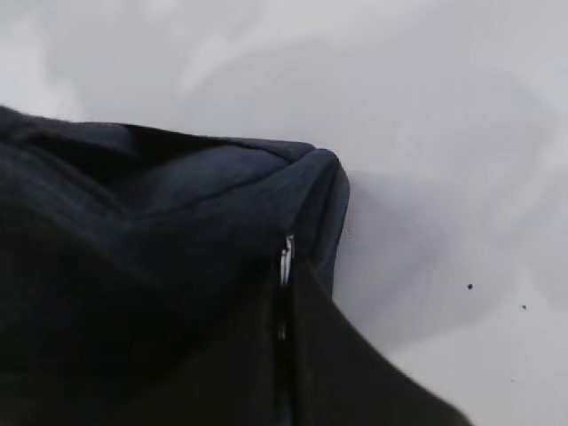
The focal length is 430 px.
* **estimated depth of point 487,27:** 24.8 centimeters
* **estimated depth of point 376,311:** 21.2 centimeters
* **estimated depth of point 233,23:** 31.6 centimeters
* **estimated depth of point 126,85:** 33.2 centimeters
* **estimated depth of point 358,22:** 27.8 centimeters
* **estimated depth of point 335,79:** 26.8 centimeters
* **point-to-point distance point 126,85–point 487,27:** 25.0 centimeters
